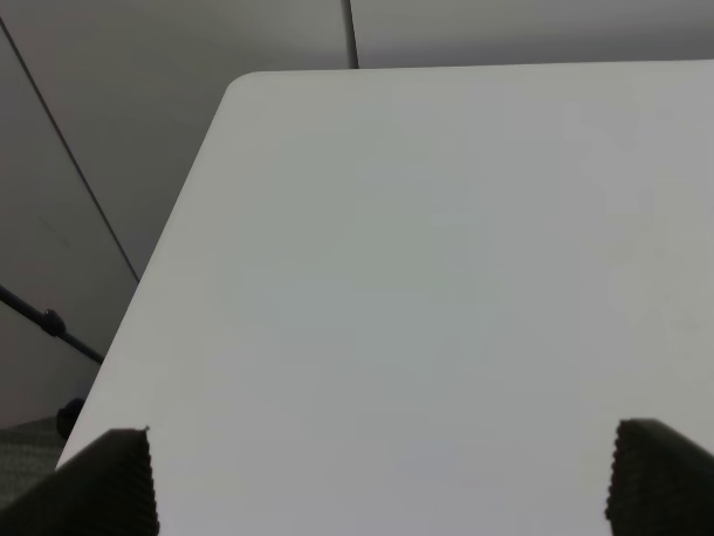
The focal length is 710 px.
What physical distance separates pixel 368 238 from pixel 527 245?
102mm

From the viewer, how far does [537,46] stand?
0.594 meters

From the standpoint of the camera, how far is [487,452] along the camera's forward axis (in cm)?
36.2

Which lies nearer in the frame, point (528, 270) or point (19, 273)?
point (528, 270)

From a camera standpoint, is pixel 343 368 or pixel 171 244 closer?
pixel 343 368

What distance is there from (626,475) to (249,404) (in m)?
0.294

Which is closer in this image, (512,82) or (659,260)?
(659,260)

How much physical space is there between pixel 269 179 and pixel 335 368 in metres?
0.168

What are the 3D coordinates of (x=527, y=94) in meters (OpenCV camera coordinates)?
(0.131, -0.134, 0.550)

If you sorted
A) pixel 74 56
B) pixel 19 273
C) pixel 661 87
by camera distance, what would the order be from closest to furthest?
pixel 661 87
pixel 74 56
pixel 19 273

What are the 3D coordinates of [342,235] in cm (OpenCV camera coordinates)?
(-1.0, -2.1, 46.7)

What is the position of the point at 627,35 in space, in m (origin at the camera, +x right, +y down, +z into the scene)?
(0.221, -0.189, 0.585)

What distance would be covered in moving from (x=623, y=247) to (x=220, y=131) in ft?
1.002

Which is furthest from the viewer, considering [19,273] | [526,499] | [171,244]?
[19,273]

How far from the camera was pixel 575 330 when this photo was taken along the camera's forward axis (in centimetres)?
40.7

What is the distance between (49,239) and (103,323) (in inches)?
7.35

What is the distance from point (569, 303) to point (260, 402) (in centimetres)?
18.8

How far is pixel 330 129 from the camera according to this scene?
0.541m

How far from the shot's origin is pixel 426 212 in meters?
0.476

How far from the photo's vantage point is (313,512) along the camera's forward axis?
1.143 feet

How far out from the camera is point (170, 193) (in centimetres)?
81.8

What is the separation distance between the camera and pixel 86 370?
3.806ft

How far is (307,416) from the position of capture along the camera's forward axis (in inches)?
15.04
